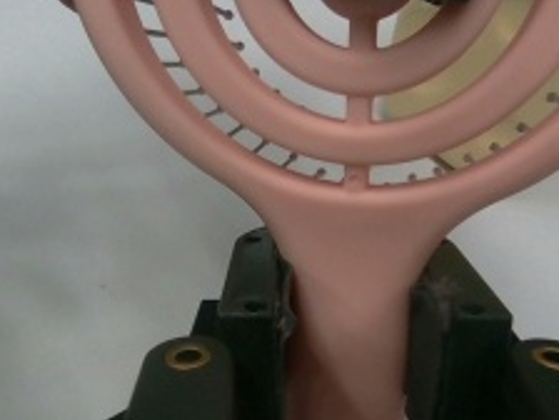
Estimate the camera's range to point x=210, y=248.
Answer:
~22.1 cm.
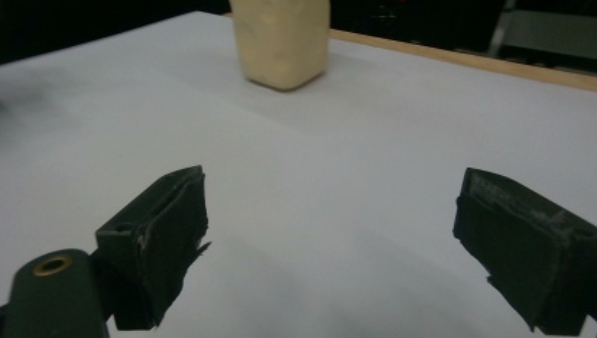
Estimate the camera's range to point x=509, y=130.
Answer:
~26.7 cm.
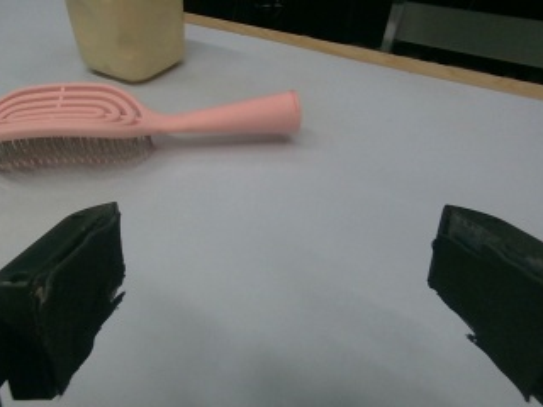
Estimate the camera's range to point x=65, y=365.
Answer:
~6.4 cm.
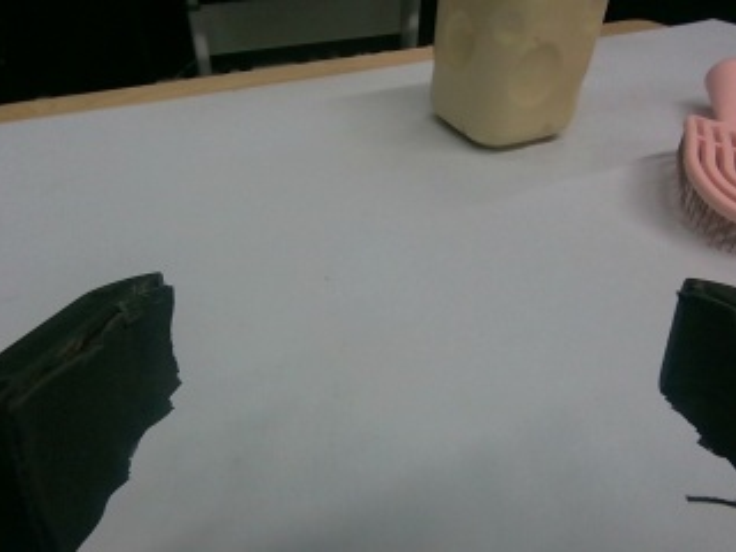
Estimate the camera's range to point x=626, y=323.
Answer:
~21.5 cm.
